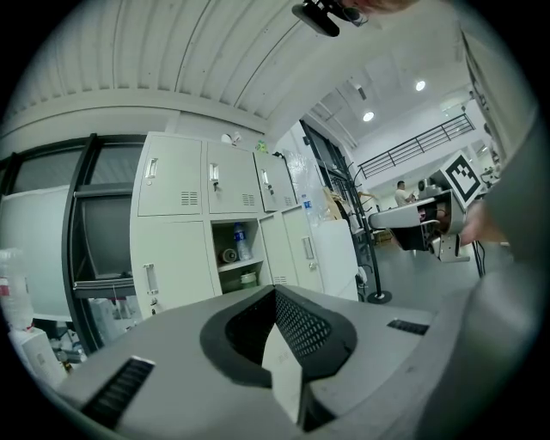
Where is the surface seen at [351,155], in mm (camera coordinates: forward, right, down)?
(5452, 3728, -3127)

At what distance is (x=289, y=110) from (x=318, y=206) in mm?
1265

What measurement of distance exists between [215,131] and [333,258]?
166.9 centimetres

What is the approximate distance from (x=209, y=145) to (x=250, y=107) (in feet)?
4.299

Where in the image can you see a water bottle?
[241,242]

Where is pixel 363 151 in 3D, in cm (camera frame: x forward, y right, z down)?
(512.4, 419.0, -327.3)

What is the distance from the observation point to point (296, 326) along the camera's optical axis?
0.218 ft

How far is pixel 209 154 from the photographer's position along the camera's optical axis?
59.8cm

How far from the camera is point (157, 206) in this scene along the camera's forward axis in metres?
0.402

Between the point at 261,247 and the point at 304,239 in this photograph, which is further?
the point at 261,247

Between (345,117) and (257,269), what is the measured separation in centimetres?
609.3

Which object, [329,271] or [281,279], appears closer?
[281,279]

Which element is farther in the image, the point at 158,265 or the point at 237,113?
the point at 237,113

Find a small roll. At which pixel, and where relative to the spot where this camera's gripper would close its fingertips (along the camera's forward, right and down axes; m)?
(229, 254), offset (0.621, -0.279, 0.155)

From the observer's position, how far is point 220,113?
1.178m

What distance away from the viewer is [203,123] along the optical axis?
3.694ft

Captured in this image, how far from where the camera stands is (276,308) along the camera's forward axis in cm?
9.4

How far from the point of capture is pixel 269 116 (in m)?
1.553

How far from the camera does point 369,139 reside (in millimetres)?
4720
